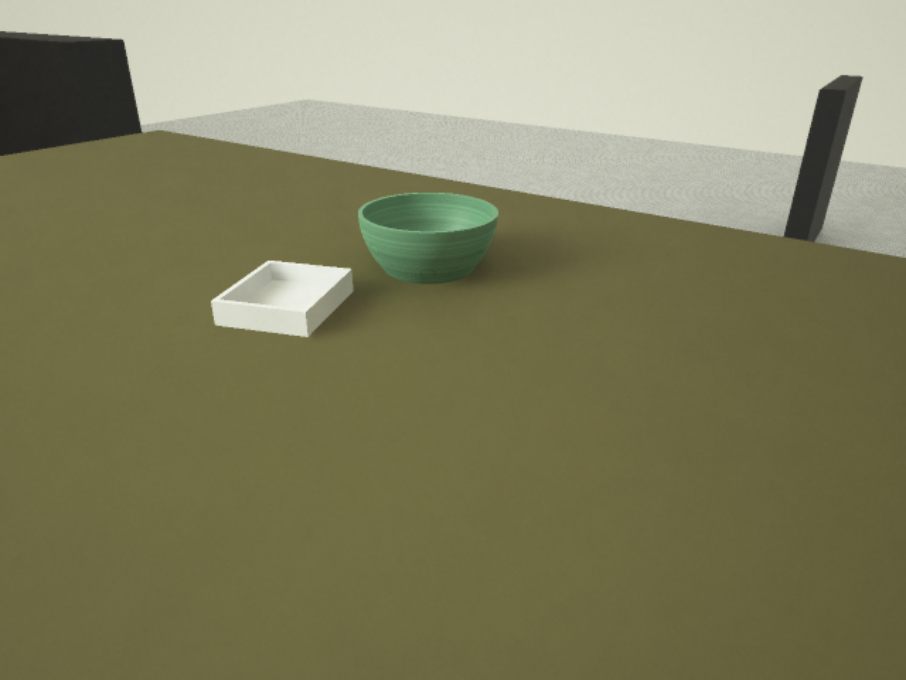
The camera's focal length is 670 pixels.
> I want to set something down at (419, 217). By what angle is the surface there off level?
72°
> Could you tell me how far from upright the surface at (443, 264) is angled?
25°
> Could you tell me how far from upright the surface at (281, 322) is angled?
0°
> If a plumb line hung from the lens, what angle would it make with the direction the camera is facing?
63°
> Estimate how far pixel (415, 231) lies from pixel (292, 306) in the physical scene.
0.105 meters
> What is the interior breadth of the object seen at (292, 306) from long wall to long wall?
0.062 meters
